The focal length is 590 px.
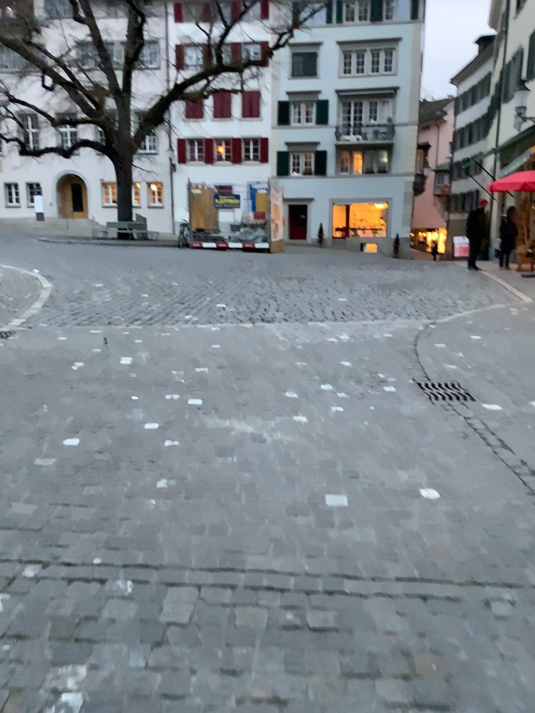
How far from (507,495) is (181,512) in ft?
5.26

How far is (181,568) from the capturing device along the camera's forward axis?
222 centimetres

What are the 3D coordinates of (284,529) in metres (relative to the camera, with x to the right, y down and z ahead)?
(0.08, 0.77, 2.54)

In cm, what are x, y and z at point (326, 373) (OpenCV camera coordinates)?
(50, 21, 499)

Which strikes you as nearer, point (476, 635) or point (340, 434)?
point (476, 635)

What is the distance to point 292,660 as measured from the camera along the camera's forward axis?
5.81 feet

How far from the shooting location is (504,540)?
8.24 feet

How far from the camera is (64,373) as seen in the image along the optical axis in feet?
15.4

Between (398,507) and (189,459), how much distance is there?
1142 millimetres

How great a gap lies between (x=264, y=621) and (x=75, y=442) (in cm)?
184

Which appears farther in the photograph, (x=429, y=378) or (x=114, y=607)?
(x=429, y=378)

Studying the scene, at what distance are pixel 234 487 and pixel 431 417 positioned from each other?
1760 mm

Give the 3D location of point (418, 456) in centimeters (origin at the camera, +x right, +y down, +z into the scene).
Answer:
(87, 62, 340)

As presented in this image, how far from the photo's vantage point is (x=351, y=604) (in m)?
2.05

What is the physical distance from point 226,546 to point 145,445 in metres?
1.16

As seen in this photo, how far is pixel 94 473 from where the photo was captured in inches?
118

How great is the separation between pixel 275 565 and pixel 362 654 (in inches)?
21.2

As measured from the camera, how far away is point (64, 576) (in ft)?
7.07

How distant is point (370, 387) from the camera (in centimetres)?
470

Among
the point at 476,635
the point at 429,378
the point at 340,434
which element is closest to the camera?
the point at 476,635

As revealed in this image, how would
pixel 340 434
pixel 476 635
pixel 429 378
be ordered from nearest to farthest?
pixel 476 635, pixel 340 434, pixel 429 378

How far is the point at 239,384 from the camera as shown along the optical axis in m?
4.64
